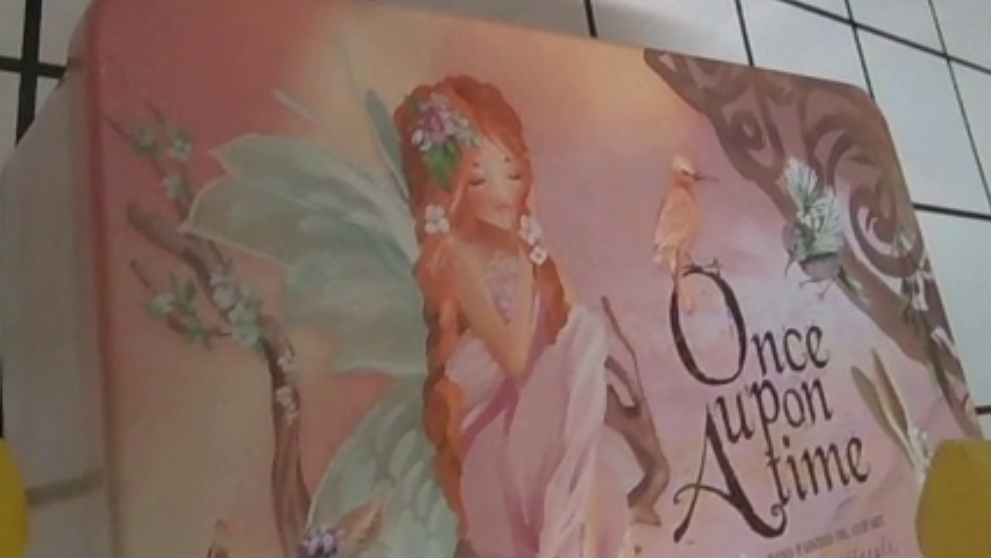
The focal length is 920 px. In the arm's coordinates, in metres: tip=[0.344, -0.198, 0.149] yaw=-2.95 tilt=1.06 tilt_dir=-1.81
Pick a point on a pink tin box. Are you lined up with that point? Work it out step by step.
Pink tin box: pixel (459, 357)
Spot straight below the gripper: (250, 513)
Offset right in the image ≈ 0.037 m
Offset up in the image ≈ 0.028 m
Image right, in the arm's axes = (cos(yaw), sin(yaw)) = (cos(-2.95), sin(-2.95)) = (-0.982, -0.190)
Image up, in the arm's axes = (-sin(yaw), cos(yaw)) = (0.190, -0.982)
Move = offset right * image right + offset up * image up = 0.037 * (-0.982, -0.190) + 0.028 * (0.190, -0.982) = (-0.031, -0.035) m
New position = tip + move = (0.344, -0.198) + (-0.031, -0.035) = (0.313, -0.233) m
Length of the move = sqrt((-0.031)^2 + (-0.035)^2) = 0.047 m
Lined up (within 0.02 m)? 0.047 >= 0.02, so no
